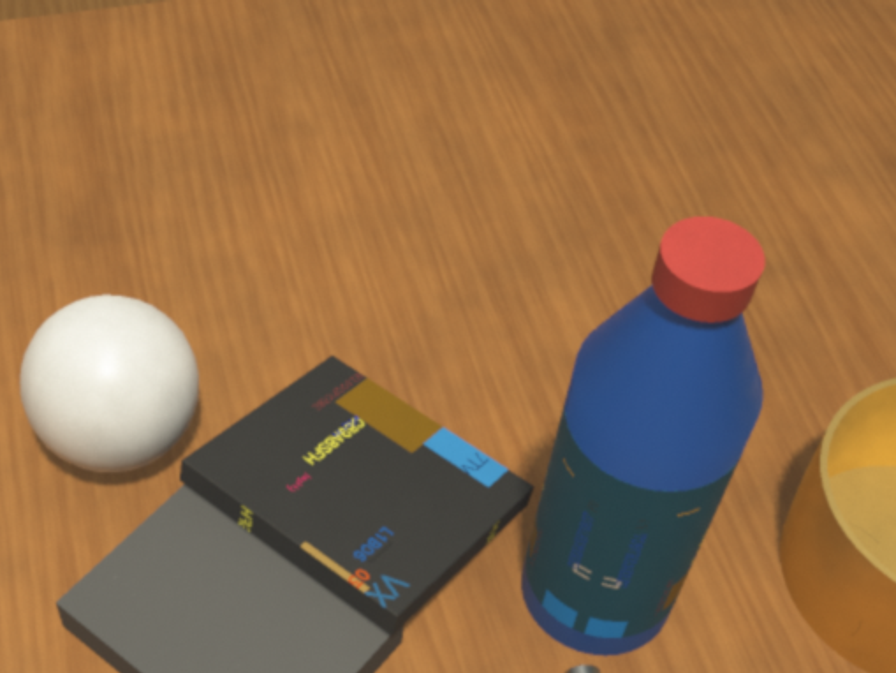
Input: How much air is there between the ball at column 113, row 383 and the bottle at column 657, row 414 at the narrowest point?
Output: 145 millimeters.
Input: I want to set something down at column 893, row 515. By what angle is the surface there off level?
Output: 0 degrees.
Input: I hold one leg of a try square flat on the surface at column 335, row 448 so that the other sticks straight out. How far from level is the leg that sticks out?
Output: 77 degrees.
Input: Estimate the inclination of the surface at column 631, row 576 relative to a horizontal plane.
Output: 90 degrees.
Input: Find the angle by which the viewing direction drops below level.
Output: 49 degrees.
